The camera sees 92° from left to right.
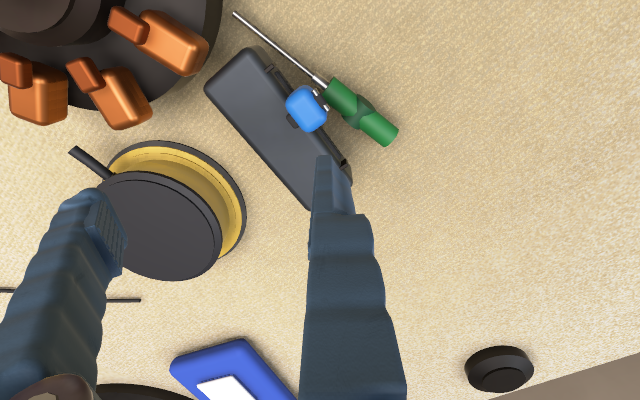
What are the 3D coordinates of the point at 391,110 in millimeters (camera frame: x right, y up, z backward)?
(80, 100, -342)

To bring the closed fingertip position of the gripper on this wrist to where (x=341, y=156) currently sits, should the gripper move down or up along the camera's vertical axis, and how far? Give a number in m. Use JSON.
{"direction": "up", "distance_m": 0.035}

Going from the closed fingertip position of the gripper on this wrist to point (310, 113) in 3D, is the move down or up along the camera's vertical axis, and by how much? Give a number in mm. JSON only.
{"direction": "up", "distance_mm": 60}

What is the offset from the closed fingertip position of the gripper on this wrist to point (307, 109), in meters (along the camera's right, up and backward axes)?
(-0.009, 0.063, -0.058)

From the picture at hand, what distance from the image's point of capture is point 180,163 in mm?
368

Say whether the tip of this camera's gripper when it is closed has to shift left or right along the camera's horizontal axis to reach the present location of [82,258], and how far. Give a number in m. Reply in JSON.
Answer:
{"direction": "left", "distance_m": 0.098}

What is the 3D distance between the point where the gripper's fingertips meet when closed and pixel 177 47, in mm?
163

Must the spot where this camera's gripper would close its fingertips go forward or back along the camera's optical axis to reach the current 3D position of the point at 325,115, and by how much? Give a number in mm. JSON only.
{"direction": "forward", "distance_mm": 64}

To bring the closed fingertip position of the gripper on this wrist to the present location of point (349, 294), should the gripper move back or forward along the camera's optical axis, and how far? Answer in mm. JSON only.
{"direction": "back", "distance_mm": 110}

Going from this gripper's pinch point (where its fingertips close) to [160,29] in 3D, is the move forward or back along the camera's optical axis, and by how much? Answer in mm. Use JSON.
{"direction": "forward", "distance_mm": 43}

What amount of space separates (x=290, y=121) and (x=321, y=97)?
33 millimetres

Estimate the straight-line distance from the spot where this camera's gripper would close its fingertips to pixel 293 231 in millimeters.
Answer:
242

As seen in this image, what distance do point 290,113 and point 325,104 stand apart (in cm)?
3.0

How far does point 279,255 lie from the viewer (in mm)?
448

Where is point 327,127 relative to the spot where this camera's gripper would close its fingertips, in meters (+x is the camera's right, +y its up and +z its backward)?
(0.010, 0.072, -0.160)

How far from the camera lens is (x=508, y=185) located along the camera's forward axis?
382mm

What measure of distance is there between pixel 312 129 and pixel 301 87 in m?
0.035

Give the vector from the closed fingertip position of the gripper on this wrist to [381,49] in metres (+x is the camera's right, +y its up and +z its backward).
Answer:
(0.064, 0.142, -0.120)

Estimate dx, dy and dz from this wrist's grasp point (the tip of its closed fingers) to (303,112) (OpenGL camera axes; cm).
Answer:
(-1.2, 6.1, -5.9)

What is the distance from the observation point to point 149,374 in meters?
0.605
